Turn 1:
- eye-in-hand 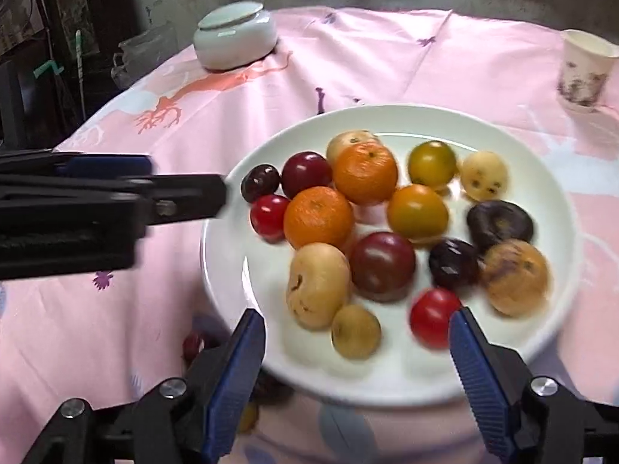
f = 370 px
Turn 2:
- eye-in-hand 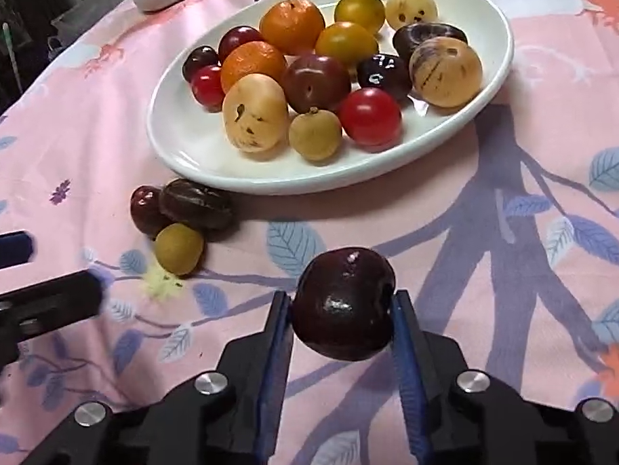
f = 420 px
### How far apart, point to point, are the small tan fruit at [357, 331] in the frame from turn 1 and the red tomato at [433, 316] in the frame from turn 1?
Approximately 4.1 cm.

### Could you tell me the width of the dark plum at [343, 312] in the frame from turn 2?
Maybe 2.9 cm.

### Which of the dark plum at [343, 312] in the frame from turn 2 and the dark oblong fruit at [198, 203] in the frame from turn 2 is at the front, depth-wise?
The dark plum is nearer.

